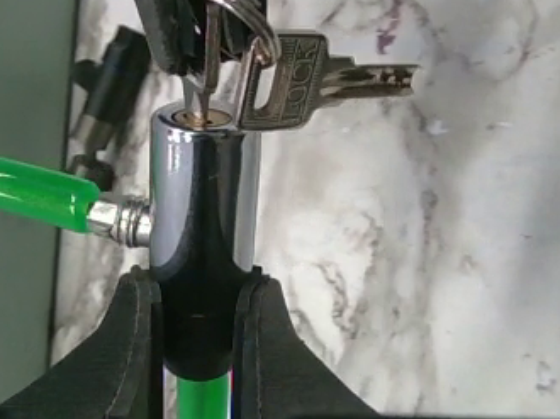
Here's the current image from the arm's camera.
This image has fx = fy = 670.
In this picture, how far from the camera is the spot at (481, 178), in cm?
23.9

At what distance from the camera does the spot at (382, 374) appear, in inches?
10.3

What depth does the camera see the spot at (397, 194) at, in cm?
26.4

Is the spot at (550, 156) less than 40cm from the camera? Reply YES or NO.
YES

